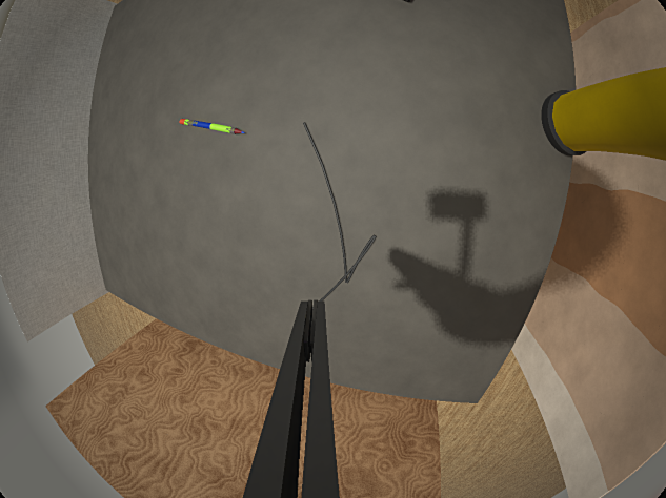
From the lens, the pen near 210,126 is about 0.321 m away.
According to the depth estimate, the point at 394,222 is 0.318 m from the camera.
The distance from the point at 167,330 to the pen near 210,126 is 0.784 m.
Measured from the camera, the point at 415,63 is 0.247 m away.
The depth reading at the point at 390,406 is 0.617 m.
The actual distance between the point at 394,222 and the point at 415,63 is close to 0.210 m.
